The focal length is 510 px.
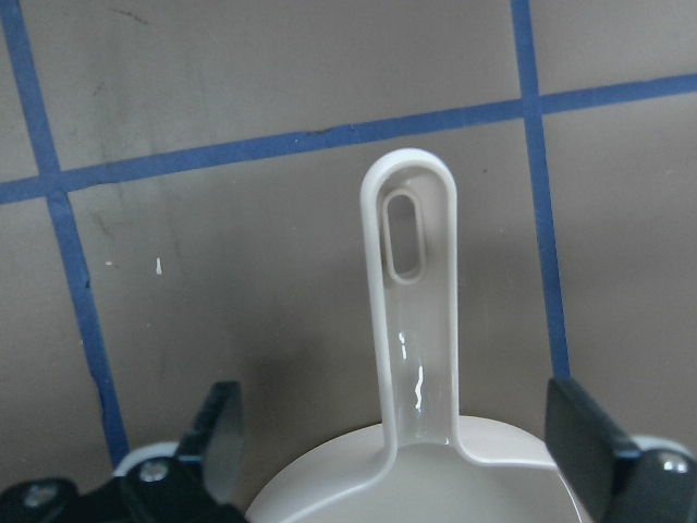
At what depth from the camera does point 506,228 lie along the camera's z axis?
268mm

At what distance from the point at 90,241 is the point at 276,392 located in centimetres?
11.8

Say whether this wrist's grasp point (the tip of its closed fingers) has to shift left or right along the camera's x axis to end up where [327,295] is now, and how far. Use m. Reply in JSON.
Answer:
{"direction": "left", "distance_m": 0.027}

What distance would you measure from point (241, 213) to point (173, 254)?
39mm

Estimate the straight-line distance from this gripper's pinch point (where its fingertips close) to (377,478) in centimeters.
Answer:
6.6

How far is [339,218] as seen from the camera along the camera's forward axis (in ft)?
0.85

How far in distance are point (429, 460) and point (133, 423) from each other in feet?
0.51

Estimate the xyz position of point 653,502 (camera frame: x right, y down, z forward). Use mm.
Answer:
(47, 38, 80)

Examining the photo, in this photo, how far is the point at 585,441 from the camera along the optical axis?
0.12 metres

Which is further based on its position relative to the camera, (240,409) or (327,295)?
(327,295)

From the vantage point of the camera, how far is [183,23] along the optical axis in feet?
0.79

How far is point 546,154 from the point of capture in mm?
265

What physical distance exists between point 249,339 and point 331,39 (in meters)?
0.15

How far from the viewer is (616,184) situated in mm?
272

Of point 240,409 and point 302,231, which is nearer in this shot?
point 240,409

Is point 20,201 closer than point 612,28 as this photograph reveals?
Yes

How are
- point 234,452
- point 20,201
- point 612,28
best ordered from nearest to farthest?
point 234,452
point 20,201
point 612,28

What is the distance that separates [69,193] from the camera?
242mm

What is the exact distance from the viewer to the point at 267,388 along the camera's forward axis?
264mm

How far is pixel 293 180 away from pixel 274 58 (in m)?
0.06

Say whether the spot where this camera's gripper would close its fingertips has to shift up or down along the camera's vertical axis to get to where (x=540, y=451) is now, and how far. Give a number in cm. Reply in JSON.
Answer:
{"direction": "down", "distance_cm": 5.3}

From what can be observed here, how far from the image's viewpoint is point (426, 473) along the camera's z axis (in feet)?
0.90

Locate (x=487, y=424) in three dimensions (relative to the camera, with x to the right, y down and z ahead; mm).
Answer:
(70, 88, 275)

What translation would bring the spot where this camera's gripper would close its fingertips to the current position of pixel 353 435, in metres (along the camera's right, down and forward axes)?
(-0.013, 0.054, 0.109)

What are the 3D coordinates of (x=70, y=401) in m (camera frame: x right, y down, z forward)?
(-0.143, 0.071, 0.254)

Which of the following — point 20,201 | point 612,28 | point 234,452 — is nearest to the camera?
point 234,452

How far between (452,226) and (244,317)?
0.383 ft
